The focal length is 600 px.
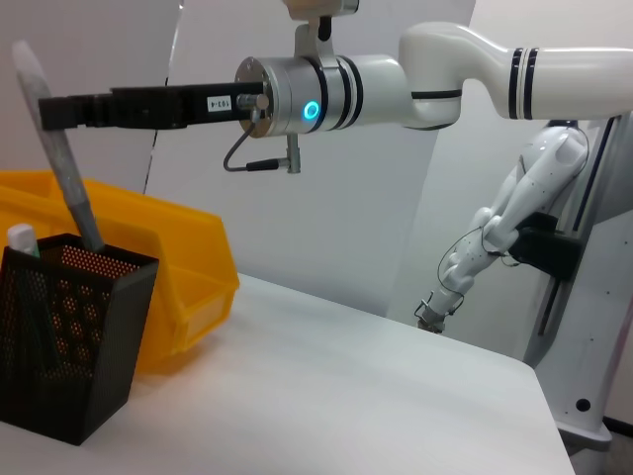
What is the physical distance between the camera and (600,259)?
6.293 ft

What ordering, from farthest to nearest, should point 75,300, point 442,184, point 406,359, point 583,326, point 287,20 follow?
point 442,184 → point 583,326 → point 287,20 → point 406,359 → point 75,300

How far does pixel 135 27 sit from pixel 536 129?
205.1 centimetres

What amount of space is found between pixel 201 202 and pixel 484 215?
149.8cm

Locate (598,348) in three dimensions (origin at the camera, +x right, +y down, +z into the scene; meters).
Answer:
(0.924, 0.349, 1.951)

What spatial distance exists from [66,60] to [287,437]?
1.689 ft

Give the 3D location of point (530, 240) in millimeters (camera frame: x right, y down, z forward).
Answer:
(714, 3, 1965)

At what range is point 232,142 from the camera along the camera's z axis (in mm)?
888

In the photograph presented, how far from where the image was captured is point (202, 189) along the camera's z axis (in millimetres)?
904

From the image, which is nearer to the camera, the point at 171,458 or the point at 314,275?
the point at 171,458

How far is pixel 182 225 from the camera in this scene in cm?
58.8

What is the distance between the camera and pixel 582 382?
197.9 cm

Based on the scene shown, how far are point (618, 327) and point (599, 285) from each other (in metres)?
0.144

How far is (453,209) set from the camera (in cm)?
257.7

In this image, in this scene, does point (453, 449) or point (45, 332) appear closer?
point (45, 332)

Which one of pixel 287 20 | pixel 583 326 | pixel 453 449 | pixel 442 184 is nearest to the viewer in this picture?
pixel 453 449

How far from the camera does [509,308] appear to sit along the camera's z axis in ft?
8.468

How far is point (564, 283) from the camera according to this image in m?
1.998

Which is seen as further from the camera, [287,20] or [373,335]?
[287,20]

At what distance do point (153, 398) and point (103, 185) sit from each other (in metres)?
0.242

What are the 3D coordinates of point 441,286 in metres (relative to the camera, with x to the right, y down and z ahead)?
(0.440, 0.156, 2.023)

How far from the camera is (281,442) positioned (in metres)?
0.441

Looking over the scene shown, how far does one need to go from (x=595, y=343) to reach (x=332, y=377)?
5.403 feet
